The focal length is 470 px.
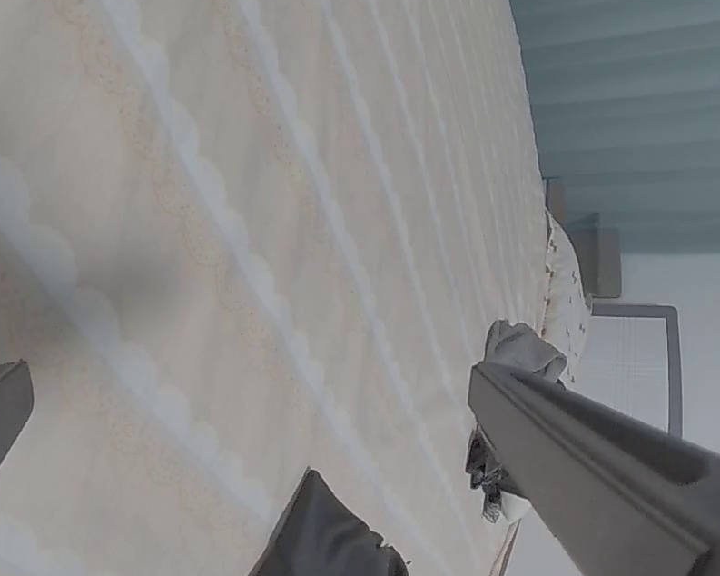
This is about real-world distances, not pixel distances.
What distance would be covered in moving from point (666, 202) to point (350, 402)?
1.810m

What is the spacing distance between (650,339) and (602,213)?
1.693 ft

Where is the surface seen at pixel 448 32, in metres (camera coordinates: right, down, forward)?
(0.120, -0.298, 0.518)

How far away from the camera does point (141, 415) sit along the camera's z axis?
0.179 metres

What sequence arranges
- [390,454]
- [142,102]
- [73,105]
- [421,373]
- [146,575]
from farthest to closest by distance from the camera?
[421,373] → [390,454] → [146,575] → [142,102] → [73,105]

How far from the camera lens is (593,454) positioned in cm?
7.2

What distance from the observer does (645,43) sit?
1270 mm

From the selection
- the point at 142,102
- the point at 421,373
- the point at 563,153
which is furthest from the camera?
the point at 563,153

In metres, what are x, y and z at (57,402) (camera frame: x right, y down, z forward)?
(-0.099, 0.045, 0.143)

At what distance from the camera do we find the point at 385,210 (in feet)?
1.206

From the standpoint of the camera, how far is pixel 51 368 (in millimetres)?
139

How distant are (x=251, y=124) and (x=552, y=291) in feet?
4.388

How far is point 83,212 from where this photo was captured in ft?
0.463

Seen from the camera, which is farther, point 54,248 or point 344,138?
point 344,138

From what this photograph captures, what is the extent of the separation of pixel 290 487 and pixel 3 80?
26.8 cm

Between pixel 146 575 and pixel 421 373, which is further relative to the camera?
pixel 421 373

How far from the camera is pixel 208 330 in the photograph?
20.9 cm

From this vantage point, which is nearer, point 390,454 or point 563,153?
point 390,454

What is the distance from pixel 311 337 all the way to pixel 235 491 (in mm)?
97

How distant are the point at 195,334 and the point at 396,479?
1.048 feet

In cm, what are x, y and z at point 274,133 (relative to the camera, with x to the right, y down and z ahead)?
(-4.3, -7.9, 23.3)

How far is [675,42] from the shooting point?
1.236 meters

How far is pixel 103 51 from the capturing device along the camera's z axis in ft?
0.443
